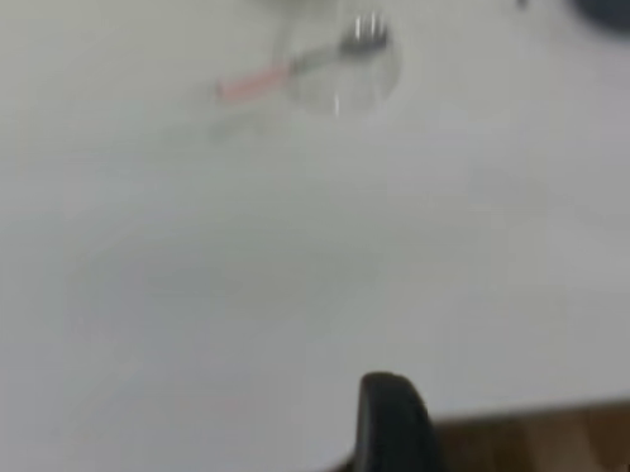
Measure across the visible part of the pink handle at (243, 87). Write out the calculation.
Actual size ≈ 5.4 cm
Edge pixels: (217, 95), (289, 74)
Size in pixels = sqrt((289 - 217)^2 + (95 - 74)^2) = 75 px
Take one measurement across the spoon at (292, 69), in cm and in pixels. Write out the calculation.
Actual size ≈ 13.3 cm
Edge pixels: (225, 102), (386, 25)
Size in pixels = sqrt((386 - 225)^2 + (102 - 25)^2) = 178 px
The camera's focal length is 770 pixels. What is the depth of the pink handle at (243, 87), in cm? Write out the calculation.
Depth = focal length * actual size / size in pixels = 770 * 5.4 / 75 = 55.4 cm
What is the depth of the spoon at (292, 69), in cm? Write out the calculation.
Depth = focal length * actual size / size in pixels = 770 * 13.3 / 178 = 57.5 cm
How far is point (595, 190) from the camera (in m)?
0.518
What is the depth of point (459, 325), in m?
0.482
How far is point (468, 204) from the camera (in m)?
0.514
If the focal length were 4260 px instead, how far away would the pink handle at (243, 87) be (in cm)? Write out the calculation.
Depth = focal length * actual size / size in pixels = 4260 * 5.4 / 75 = 306.7 cm
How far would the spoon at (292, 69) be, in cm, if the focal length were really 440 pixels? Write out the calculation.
Depth = focal length * actual size / size in pixels = 440 * 13.3 / 178 = 32.9 cm
